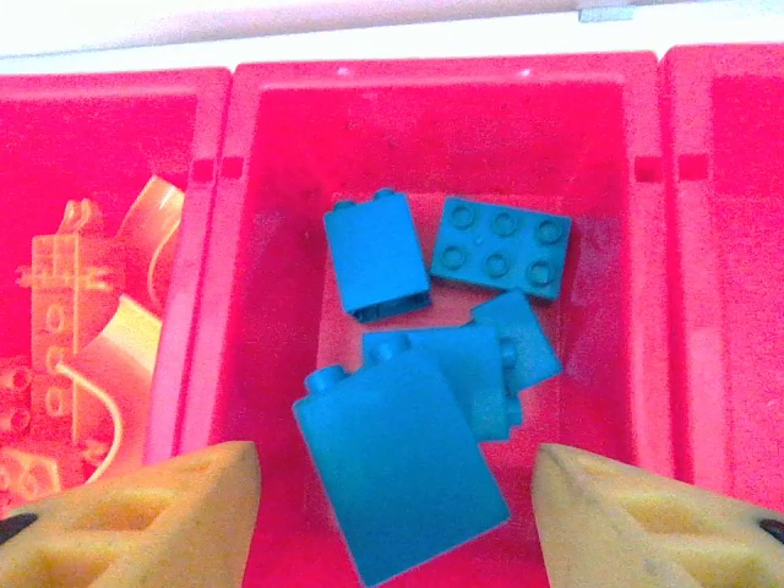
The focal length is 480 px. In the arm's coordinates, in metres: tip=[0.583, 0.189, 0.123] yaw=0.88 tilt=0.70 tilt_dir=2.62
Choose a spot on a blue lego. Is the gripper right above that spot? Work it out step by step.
Blue lego: at (392, 455)
Going straight down, the gripper lands at: (396, 465)
Offset right in the picture ≈ -0.001 m
Offset up in the picture ≈ 0.002 m
Picture right, in the arm's axes = (cos(yaw), sin(yaw)) = (cos(0.88), sin(0.88)) = (0.637, 0.771)
Picture up, in the arm's axes = (-sin(yaw), cos(yaw)) = (-0.771, 0.637)
Move = offset right · picture right + offset up · picture up = -0.001 · (0.637, 0.771) + 0.002 · (-0.771, 0.637) = (-0.002, 0.001) m
New position = tip + move = (0.583, 0.189) + (-0.002, 0.001) = (0.581, 0.190) m
Distance to move = √((-0.002)² + 0.001²) = 0.002 m
Lined up (within 0.02 m)? 0.002 < 0.02, so yes
